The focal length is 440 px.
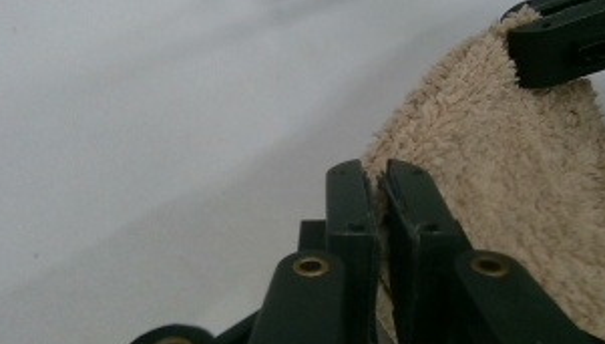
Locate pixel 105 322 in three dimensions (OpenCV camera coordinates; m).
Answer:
(-0.054, 0.042, 0.123)

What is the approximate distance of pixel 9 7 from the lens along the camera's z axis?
0.577 feet

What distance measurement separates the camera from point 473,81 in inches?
5.56

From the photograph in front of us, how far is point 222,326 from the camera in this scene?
12.9 centimetres

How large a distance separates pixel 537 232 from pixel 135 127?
0.151 metres

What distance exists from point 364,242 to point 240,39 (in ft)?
0.476

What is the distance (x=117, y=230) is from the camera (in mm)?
138

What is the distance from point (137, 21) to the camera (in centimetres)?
18.8

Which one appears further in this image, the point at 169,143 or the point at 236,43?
the point at 236,43

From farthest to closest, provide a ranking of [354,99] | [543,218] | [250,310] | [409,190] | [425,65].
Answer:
[425,65], [354,99], [543,218], [250,310], [409,190]

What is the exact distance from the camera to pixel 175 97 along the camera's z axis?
6.73 inches

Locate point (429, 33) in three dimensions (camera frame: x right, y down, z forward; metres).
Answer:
(0.070, -0.076, 0.235)

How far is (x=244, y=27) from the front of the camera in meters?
0.202

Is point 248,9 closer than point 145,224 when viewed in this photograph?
No

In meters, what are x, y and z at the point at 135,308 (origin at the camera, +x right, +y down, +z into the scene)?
(-0.047, 0.039, 0.127)

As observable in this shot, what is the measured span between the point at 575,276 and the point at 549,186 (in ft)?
0.115

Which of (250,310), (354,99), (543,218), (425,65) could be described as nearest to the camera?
(250,310)

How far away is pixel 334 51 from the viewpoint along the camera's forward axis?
20.8cm

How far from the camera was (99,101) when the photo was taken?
162 millimetres

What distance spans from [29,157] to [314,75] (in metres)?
0.113

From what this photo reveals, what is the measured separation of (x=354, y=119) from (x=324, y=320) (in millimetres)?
137

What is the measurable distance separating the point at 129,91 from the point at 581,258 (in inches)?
7.17

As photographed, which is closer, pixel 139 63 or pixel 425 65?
pixel 139 63
